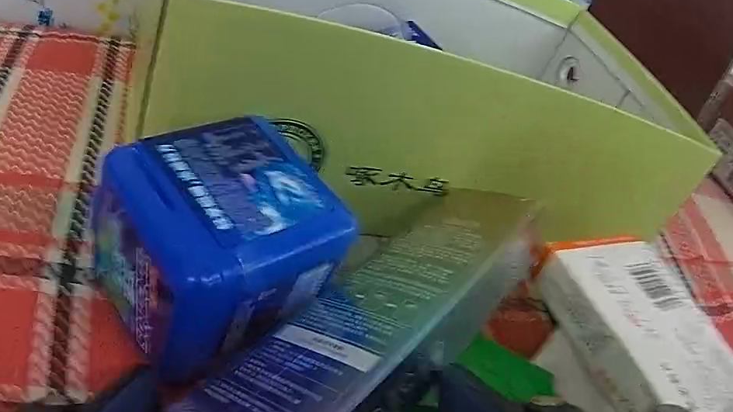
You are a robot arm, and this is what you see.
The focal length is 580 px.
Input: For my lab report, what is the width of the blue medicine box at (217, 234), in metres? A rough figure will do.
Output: 0.07 metres
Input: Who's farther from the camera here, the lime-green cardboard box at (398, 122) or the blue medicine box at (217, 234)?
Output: the lime-green cardboard box
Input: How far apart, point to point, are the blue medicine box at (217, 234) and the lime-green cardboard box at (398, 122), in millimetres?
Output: 86 millimetres
